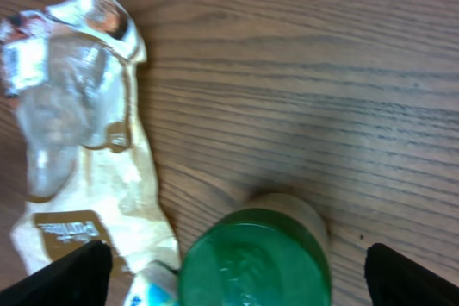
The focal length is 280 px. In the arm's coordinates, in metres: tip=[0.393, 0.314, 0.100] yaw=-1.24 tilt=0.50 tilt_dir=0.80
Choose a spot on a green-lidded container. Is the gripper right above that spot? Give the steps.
Green-lidded container: at (255, 268)
Where the gripper would land: (252, 244)
Offset right in the image ≈ 0.001 m
Offset up in the image ≈ -0.010 m
Image right, in the arm's axes = (cos(yaw), sin(yaw)) = (cos(-1.24), sin(-1.24)) = (0.325, -0.946)
Image up, in the arm's axes = (-sin(yaw), cos(yaw)) = (0.946, 0.325)
Move = offset right × image right + offset up × image up = 0.001 × (0.325, -0.946) + (-0.010) × (0.946, 0.325) = (-0.009, -0.004) m
New position = tip + move = (0.393, 0.314) + (-0.009, -0.004) = (0.384, 0.310) m
Length of the move = √((-0.009)² + (-0.004)²) = 0.010 m
Lined up (within 0.02 m)? 0.010 < 0.02, so yes
